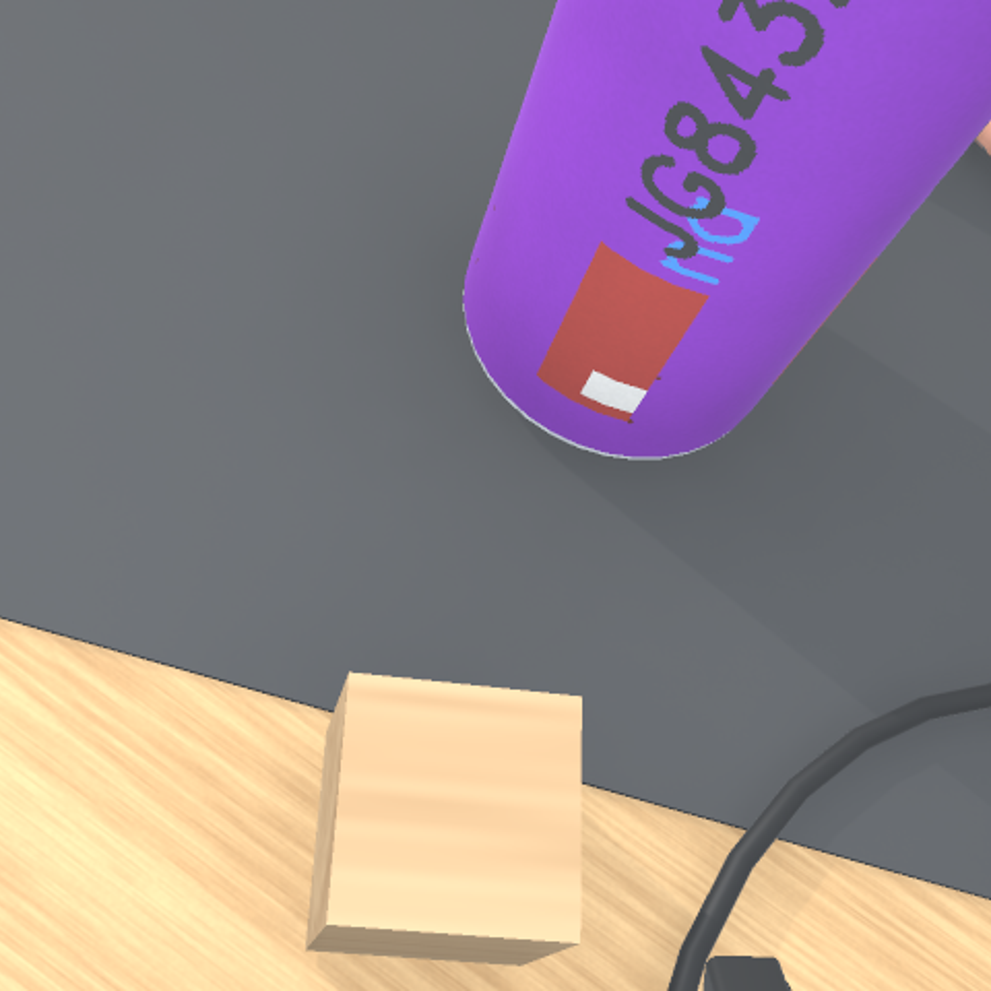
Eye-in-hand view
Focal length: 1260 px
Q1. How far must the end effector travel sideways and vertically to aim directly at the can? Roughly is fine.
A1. Move 2 inches to the right and 2 inches up to align with the can.

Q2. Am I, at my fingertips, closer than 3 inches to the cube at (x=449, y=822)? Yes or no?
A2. Yes.

